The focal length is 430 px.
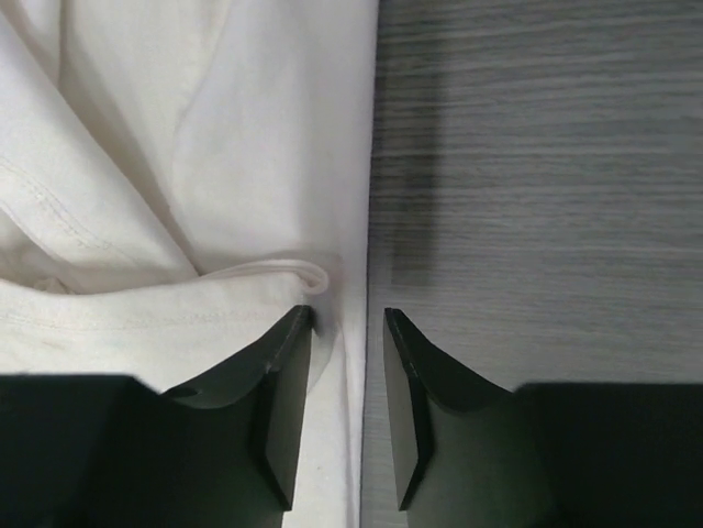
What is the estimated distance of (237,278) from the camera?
0.16m

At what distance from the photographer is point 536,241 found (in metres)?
0.14

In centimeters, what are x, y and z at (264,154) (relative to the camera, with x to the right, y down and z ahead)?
(-2.9, -3.5, 13.8)

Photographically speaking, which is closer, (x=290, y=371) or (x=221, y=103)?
(x=290, y=371)

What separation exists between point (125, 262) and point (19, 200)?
4.0cm

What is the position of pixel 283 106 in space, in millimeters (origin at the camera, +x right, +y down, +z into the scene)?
(-21, -48, 131)

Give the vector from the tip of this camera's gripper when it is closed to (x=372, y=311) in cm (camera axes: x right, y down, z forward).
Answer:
(1.1, 0.1, 2.0)

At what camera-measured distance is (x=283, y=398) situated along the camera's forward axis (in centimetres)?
9.4

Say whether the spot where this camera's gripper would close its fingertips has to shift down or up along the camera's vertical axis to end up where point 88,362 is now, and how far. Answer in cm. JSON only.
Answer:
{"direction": "down", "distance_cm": 2.3}

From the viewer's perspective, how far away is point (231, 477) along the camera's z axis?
2.46 inches

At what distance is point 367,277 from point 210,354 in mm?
70

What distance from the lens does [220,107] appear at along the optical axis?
0.435 feet

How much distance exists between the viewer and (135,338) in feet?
0.56

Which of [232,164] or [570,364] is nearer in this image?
[232,164]

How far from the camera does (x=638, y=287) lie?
147 mm

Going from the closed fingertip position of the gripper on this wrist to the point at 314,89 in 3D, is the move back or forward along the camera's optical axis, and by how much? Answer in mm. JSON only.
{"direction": "back", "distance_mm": 21}

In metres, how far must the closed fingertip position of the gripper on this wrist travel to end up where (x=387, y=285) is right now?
0.02

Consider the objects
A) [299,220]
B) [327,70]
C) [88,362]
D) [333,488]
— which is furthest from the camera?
[333,488]

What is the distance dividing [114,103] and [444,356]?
12.9 centimetres

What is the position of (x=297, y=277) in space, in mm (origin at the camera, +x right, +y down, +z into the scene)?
(-20, 5, 154)

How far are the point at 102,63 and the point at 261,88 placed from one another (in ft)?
0.17

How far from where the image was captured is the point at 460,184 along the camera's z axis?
0.14 metres

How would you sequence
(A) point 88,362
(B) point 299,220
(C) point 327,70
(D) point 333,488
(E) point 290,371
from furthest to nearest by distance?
(D) point 333,488 → (A) point 88,362 → (B) point 299,220 → (C) point 327,70 → (E) point 290,371

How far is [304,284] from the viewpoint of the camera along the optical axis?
15.6cm

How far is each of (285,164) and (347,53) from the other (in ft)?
0.13

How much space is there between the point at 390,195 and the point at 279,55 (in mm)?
54
